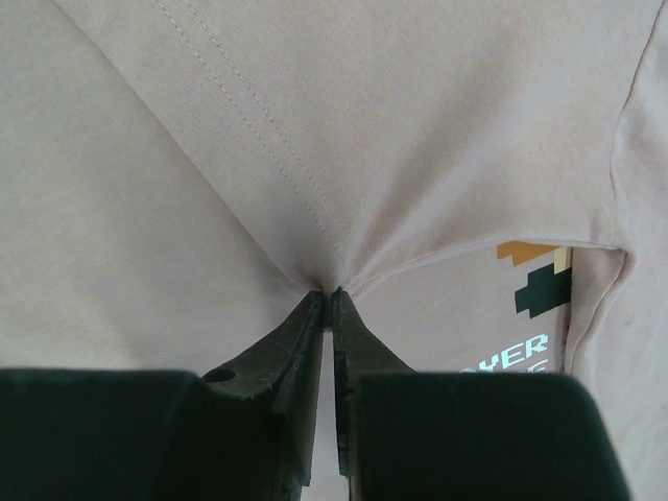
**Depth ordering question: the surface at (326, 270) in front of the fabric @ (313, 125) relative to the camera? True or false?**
False.

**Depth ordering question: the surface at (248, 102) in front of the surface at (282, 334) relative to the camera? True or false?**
False.

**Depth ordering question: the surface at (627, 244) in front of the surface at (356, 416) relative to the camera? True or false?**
False.

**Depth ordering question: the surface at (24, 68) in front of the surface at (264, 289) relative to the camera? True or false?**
True.

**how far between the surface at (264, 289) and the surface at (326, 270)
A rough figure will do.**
~1 in.

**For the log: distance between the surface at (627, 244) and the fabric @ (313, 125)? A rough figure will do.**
~5 in.

